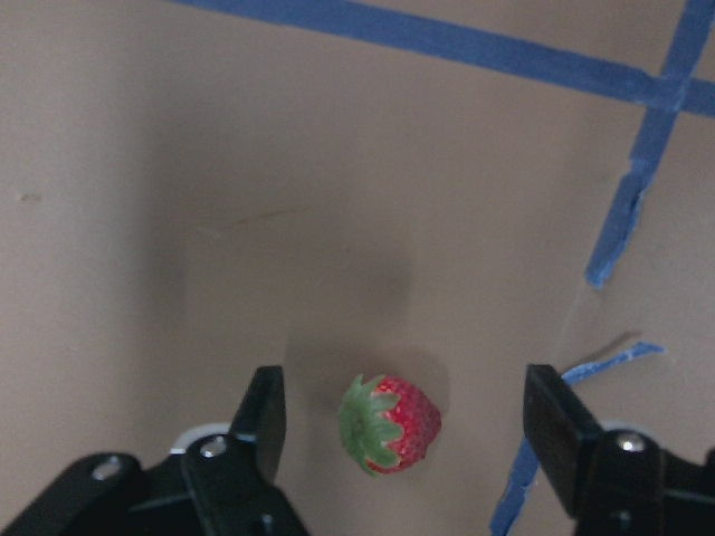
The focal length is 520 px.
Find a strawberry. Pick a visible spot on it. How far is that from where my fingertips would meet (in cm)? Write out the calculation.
Where the fingertips would meet: at (404, 392), depth: about 15.9 cm
Strawberry: at (391, 421), depth: about 16.0 cm
Ahead = object depth - fingertip depth = 16.0 - 15.9 = 0.1 cm
Right of the fingertips: about -0.4 cm
Down from the fingertips: about 0.9 cm
Total distance = sqrt(ahead^2 + right^2 + down^2) = sqrt(0.1^2 + (-0.4)^2 + 0.9^2) = 1.0 cm
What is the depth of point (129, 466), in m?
0.102
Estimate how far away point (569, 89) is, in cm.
15.5
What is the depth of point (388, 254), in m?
0.171
